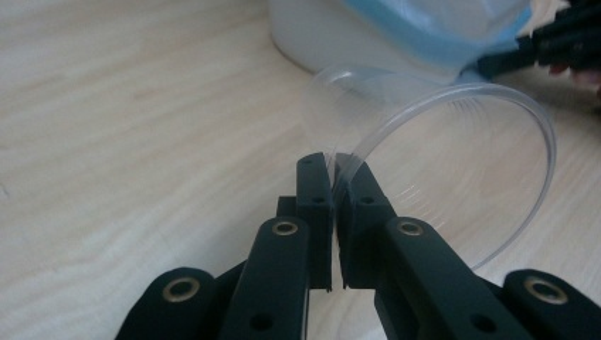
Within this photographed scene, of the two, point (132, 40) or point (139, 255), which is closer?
point (139, 255)

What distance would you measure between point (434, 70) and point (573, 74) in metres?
0.126

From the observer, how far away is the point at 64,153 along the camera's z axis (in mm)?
209

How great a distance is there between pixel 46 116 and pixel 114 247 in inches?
4.85

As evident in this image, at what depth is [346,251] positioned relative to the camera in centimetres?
8.4

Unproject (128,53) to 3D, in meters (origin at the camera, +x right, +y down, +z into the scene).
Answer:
(-0.152, -0.103, 0.269)

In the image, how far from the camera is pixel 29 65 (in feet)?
0.818

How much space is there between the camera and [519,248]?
203 mm

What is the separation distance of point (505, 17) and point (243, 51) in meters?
0.205

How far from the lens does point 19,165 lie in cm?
20.1

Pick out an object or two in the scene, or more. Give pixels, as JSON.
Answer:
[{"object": "clear plastic cup", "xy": [455, 176]}]

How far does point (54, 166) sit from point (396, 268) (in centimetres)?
23.0

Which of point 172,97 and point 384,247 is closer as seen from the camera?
point 384,247

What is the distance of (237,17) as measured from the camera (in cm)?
31.4

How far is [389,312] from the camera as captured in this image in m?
0.072

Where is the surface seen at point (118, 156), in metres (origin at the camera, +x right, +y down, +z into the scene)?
(-0.126, -0.010, 0.212)

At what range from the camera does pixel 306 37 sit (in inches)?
9.81

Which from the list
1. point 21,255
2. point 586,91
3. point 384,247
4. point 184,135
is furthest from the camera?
point 586,91
